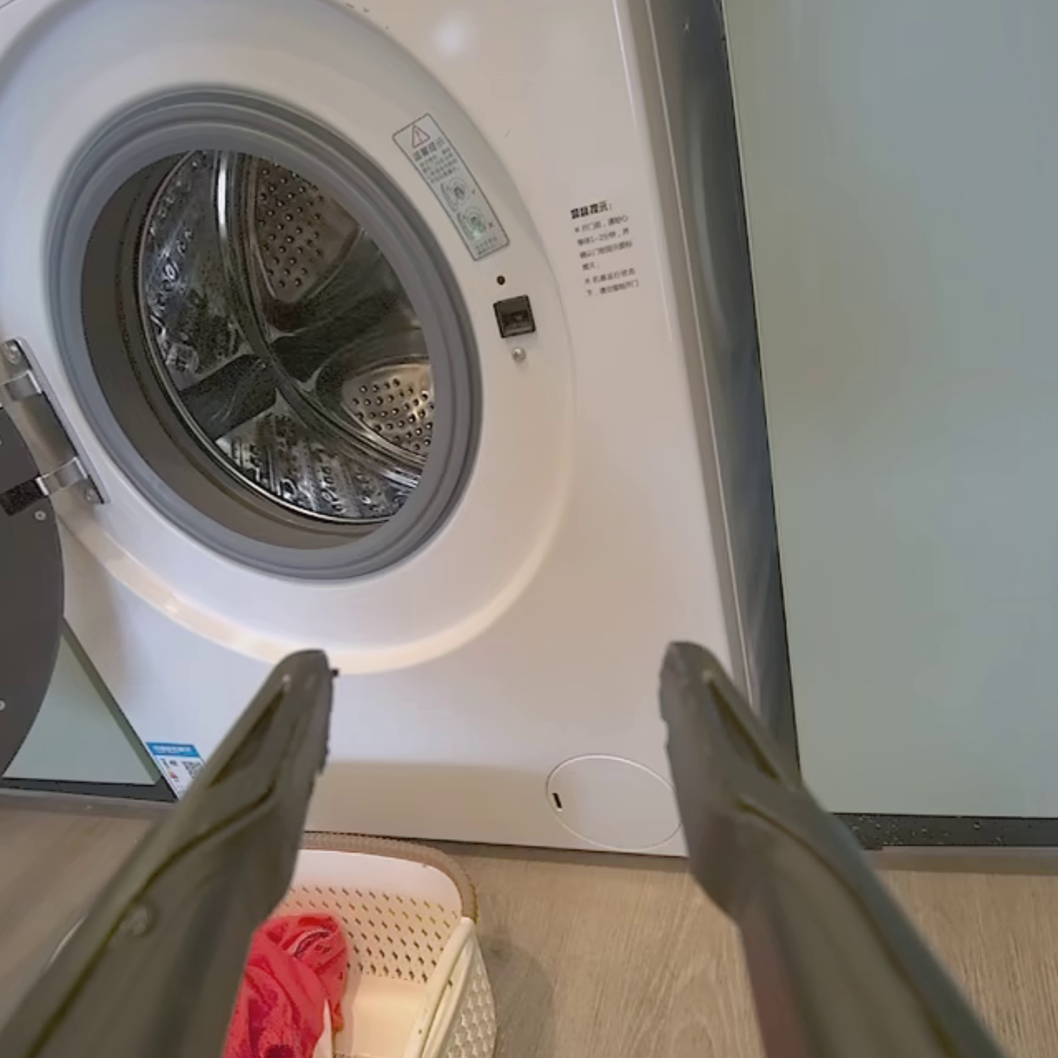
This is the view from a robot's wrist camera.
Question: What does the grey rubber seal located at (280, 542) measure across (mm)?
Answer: about 341 mm

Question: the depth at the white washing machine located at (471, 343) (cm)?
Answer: about 50.9 cm

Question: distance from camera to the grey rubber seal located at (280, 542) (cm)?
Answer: about 64.9 cm

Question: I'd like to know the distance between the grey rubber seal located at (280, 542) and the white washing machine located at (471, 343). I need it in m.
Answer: about 0.244 m

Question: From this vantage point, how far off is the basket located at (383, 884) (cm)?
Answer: about 61.0 cm

